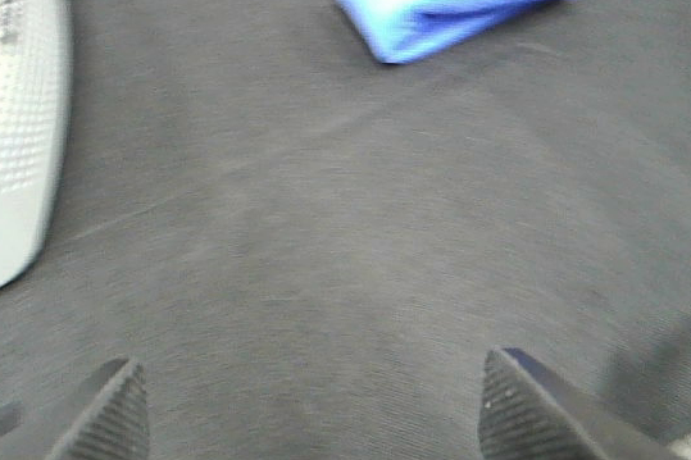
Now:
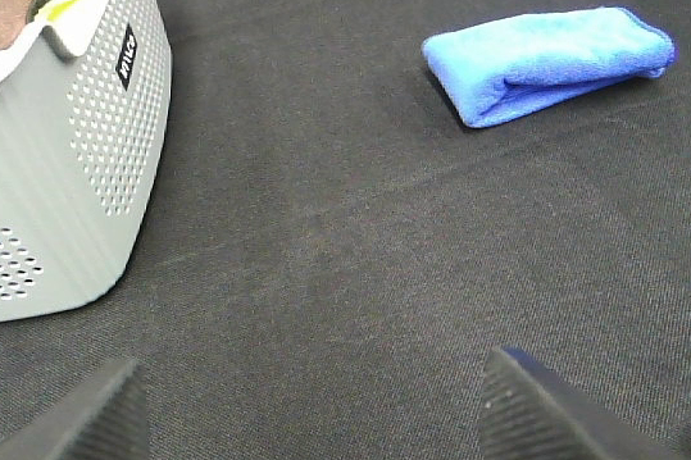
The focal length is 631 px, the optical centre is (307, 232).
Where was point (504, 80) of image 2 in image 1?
[416, 10]
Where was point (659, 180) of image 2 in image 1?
[574, 103]
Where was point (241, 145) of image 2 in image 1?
[148, 99]
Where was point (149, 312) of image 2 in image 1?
[68, 290]
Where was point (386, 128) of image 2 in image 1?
[301, 70]
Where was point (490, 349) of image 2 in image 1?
[424, 290]
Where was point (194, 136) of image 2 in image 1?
[95, 93]
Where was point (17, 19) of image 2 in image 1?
out of view
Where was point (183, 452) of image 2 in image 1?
hidden
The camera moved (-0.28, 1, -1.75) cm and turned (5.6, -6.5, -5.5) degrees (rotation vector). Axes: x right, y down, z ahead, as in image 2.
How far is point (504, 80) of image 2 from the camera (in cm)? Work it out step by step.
In image 1: (416, 10)
Lens distortion: small
Without the rotation = (416, 10) rotated by (-5.6, 6.5, 5.5) degrees = (505, 87)
Disparity in y = 87 - 80 = 7 px, too small to triangulate
Depth ~ 47.9 cm
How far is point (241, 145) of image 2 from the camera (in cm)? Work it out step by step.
In image 1: (148, 99)
Lens distortion: small
Without the rotation = (148, 99) rotated by (-5.6, 6.5, 5.5) degrees = (234, 154)
Disparity in y = 154 - 145 = 9 px, too small to triangulate
Depth ~ 53.3 cm
